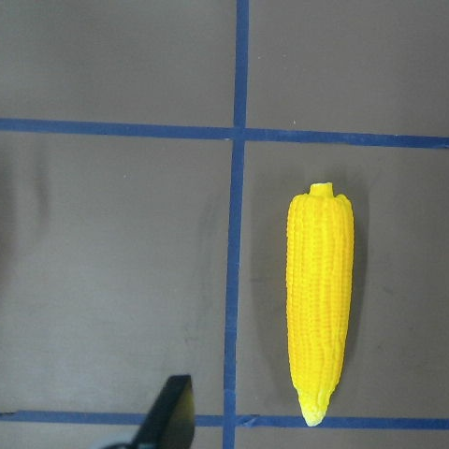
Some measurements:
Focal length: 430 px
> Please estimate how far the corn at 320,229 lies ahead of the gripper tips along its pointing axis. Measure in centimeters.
16.0 centimeters
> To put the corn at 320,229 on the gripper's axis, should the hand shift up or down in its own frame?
up
